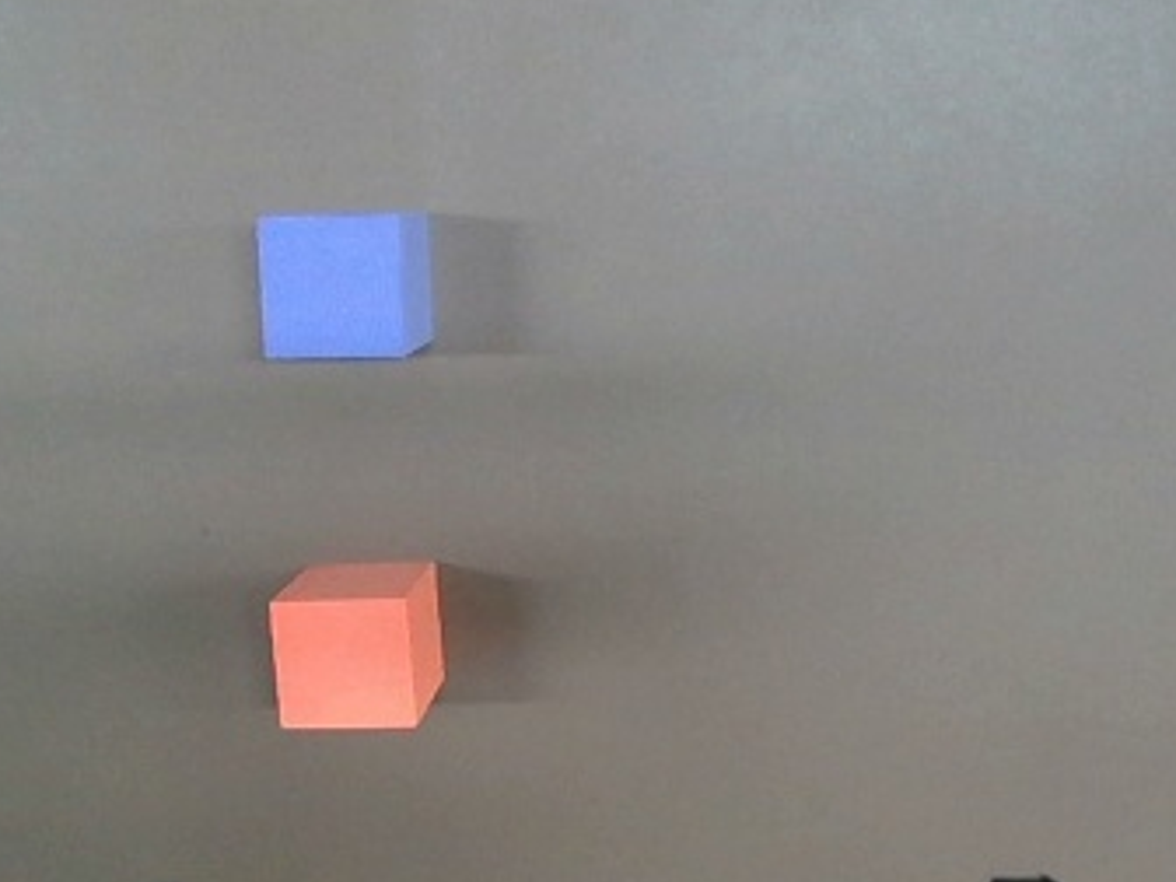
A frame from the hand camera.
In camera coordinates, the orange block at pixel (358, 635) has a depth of five hundred ninety-nine millimetres.
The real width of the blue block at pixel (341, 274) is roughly seventy millimetres.
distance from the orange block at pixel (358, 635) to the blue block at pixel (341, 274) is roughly one hundred fifty-nine millimetres
